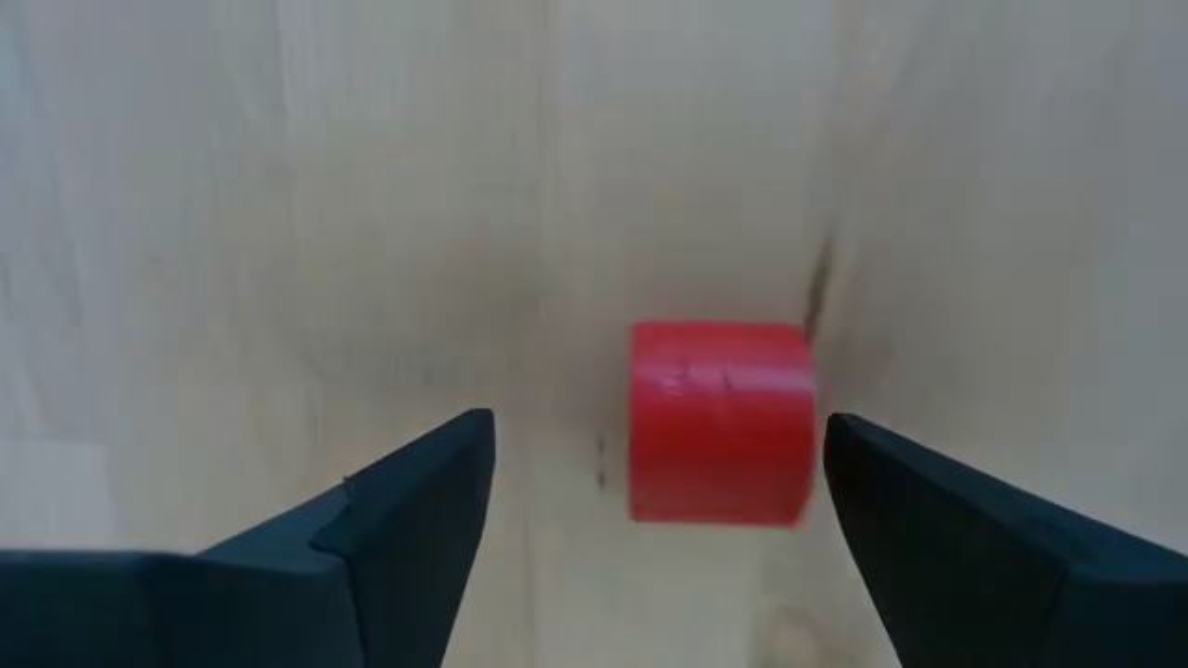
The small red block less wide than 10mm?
No

